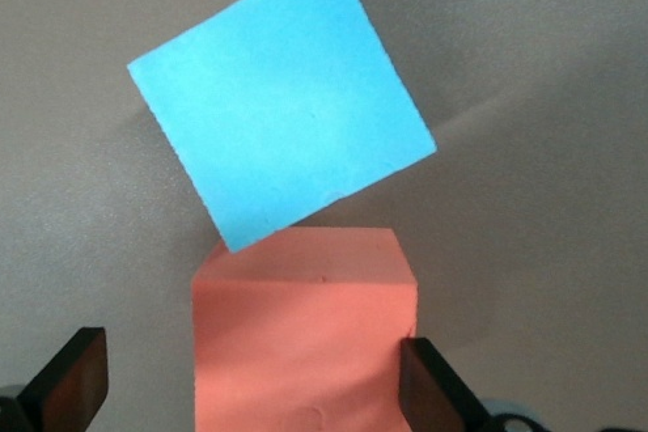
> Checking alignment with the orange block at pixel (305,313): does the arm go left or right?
right
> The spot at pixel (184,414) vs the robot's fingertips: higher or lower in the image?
lower
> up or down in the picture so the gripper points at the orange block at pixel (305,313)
up
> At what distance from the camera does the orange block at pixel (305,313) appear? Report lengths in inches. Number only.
5.6
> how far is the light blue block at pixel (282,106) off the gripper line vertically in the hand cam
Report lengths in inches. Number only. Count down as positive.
-3.1
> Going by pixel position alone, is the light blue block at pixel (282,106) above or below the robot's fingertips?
above
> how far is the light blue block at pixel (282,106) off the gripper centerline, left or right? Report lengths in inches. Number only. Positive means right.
+0.3
